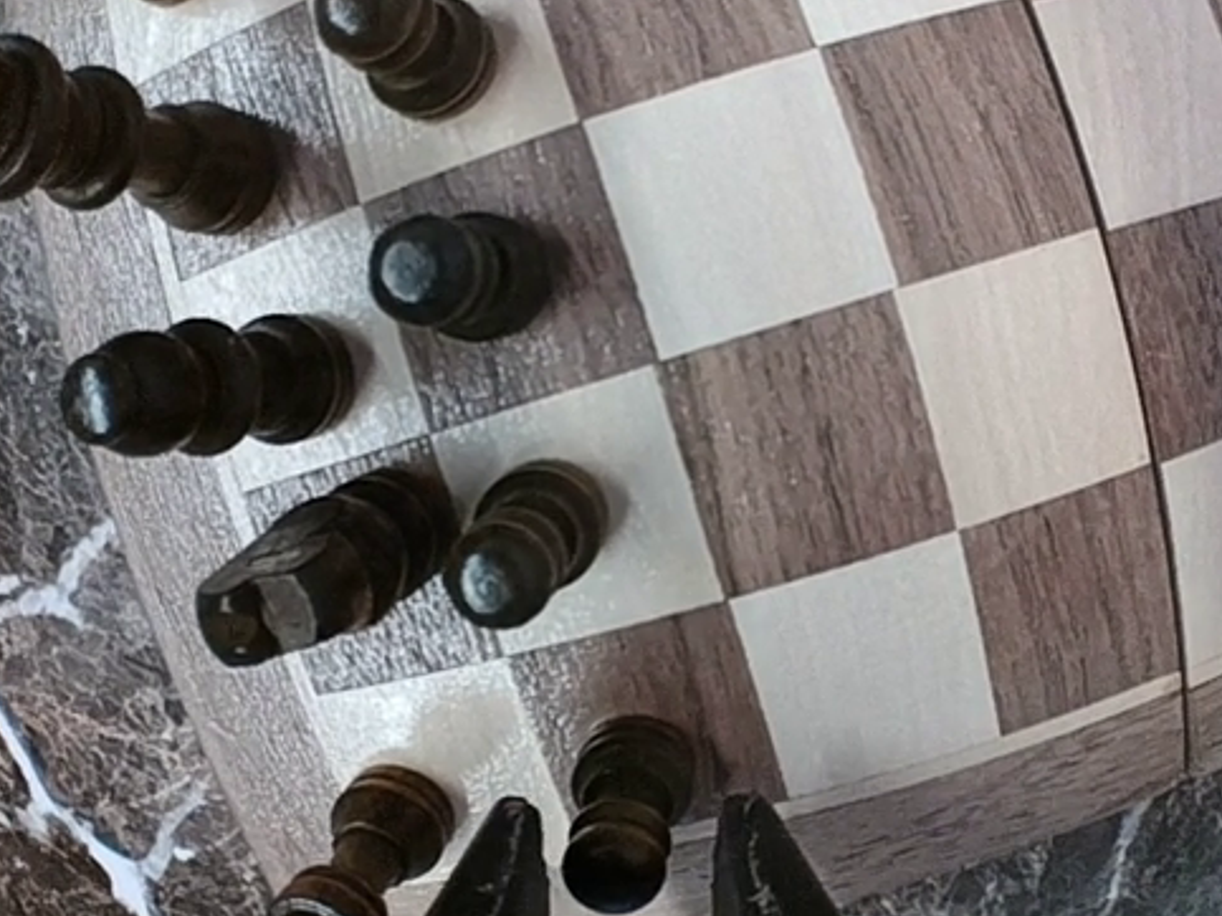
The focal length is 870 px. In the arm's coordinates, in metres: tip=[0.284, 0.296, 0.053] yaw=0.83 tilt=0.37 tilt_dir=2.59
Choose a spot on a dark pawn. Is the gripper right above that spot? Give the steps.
Dark pawn: at (423, 49)
Going straight down, the gripper lands at: (629, 834)
Offset right in the image ≈ -0.021 m
Offset up in the image ≈ 0.088 m
Image right, in the arm's axes = (cos(yaw), sin(yaw)) = (cos(0.83), sin(0.83)) = (0.675, 0.738)
Image up, in the arm's axes = (-sin(yaw), cos(yaw)) = (-0.738, 0.675)
Move = offset right * image right + offset up * image up = -0.021 * (0.675, 0.738) + 0.088 * (-0.738, 0.675) = (-0.079, 0.044) m
New position = tip + move = (0.284, 0.296) + (-0.079, 0.044) = (0.205, 0.340) m
Length of the move = sqrt((-0.079)^2 + 0.044^2) = 0.090 m
Lined up (within 0.02 m)? 0.090 >= 0.02, so no
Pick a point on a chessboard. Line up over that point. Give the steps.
Chessboard: at (985, 150)
Going straight down, the gripper lands at: (629, 834)
Offset right in the image ≈ 0.043 m
Offset up in the image ≈ 0.081 m
Image right, in the arm's axes = (cos(yaw), sin(yaw)) = (cos(0.83), sin(0.83)) = (0.675, 0.738)
Image up, in the arm's axes = (-sin(yaw), cos(yaw)) = (-0.738, 0.675)
Move = offset right * image right + offset up * image up = 0.043 * (0.675, 0.738) + 0.081 * (-0.738, 0.675) = (-0.031, 0.086) m
New position = tip + move = (0.284, 0.296) + (-0.031, 0.086) = (0.253, 0.382) m
Length of the move = sqrt((-0.031)^2 + 0.086^2) = 0.091 m
Lined up before moving (within 0.02 m)? 0.091 >= 0.02, so no
